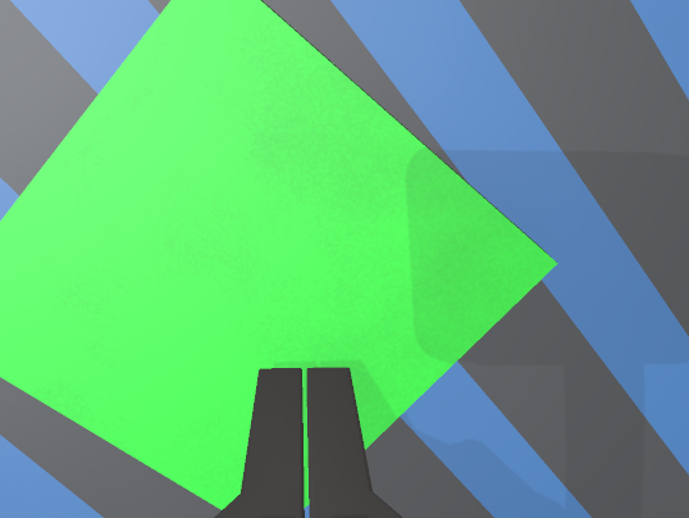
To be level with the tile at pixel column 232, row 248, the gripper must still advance 0.5 in.
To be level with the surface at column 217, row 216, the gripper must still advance 0.6 in.
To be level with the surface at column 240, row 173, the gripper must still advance 0.7 in.
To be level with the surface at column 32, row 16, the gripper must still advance 1.2 in.
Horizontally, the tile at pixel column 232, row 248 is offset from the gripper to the left.
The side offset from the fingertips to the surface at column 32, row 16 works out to 2.0 in to the left.
